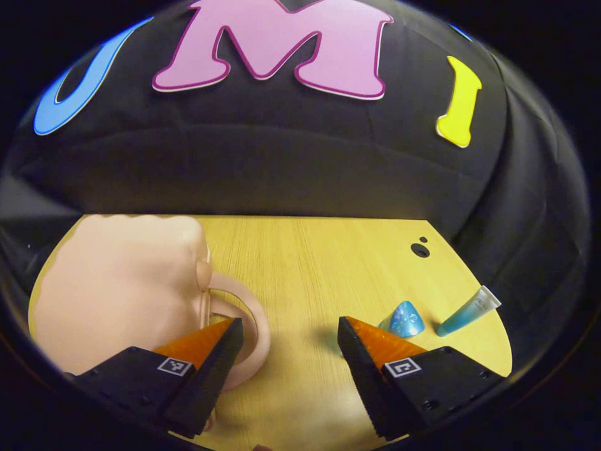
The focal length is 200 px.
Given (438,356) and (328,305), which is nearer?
(438,356)

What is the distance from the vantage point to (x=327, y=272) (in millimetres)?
359

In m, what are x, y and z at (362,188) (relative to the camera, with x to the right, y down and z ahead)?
(0.135, -0.092, 0.425)

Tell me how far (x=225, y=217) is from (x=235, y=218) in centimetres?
2.5

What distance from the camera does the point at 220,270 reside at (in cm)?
33.5

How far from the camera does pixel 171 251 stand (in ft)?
0.54

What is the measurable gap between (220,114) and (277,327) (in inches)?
14.49

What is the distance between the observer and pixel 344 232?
1.530 ft

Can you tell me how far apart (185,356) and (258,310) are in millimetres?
112

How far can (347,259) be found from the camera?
395mm

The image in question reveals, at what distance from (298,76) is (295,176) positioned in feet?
0.70

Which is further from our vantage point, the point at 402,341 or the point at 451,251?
the point at 451,251

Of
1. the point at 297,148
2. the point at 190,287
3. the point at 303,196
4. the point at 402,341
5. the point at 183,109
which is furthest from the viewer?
the point at 303,196

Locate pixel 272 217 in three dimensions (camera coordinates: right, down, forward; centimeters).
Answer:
(-6.8, -2.1, 48.2)

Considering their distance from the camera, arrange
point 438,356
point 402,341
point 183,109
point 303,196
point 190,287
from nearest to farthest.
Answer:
point 438,356 < point 402,341 < point 190,287 < point 183,109 < point 303,196

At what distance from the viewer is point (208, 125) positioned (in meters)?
0.26

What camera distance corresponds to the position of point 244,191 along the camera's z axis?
1.291 feet

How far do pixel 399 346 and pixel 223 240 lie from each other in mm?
383

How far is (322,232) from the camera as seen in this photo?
0.46 meters

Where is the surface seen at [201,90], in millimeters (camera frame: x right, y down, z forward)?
(-146, -230, 208)

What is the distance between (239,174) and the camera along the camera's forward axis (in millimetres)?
355

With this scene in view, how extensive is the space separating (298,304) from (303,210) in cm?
24.6

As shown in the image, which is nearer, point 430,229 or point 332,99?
point 332,99
